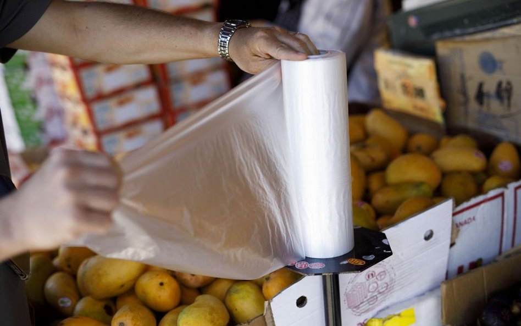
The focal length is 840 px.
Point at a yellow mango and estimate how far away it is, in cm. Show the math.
Position in the image: (109, 276)
Edges: (78, 279), (144, 271)
Size in the image = sqrt((144 - 78)^2 + (279 - 271)^2) = 66 px
Real size ≈ 11.3 cm
Depth = focal length * real size / size in the image = 840 * 11.3 / 66 = 143.8 cm
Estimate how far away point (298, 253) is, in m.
1.24
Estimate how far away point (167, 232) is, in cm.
116.0
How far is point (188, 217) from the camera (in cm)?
117.7
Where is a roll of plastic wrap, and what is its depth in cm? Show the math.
Position in the image: (320, 151)
Edges: (313, 55), (328, 257)
Size in the image = sqrt((328 - 313)^2 + (257 - 55)^2) = 203 px
Real size ≈ 27.9 cm
Depth = focal length * real size / size in the image = 840 * 27.9 / 203 = 115.4 cm
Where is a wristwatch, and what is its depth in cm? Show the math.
Position in the image: (228, 34)
Edges: (219, 55), (237, 19)
Size in the image = sqrt((237 - 219)^2 + (55 - 19)^2) = 40 px
Real size ≈ 6.3 cm
Depth = focal length * real size / size in the image = 840 * 6.3 / 40 = 132.3 cm
